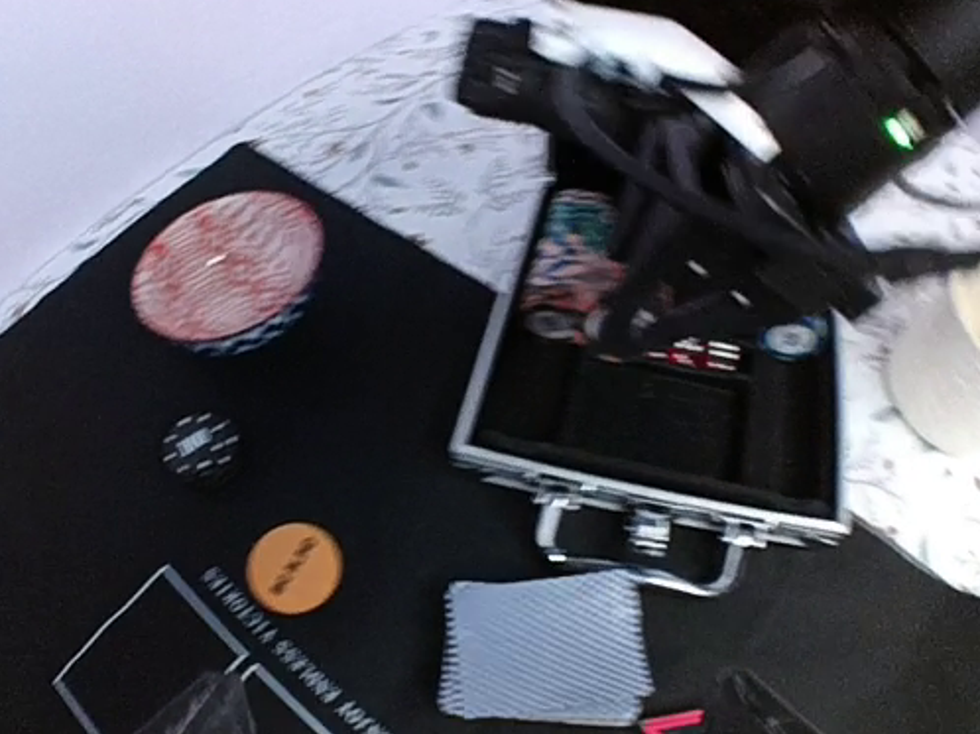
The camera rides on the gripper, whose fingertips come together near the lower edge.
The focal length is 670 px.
> Please estimate how far the case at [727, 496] lies ahead of the gripper tips along its pointing axis.
~19 centimeters
> how much do we shift the wrist sideways to center the fingers on the black chip
left by 15 centimeters
> Tell me the along-axis distance from the gripper's tips to the red patterned bowl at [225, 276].
~34 centimeters
> Should the end effector go left or right so it's aligned with the case?
right
> How far in front of the end effector tip, along its axis, is the black chip?
~24 centimeters
> What left-right shift would put the TCP in line with the red patterned bowl?
left by 17 centimeters
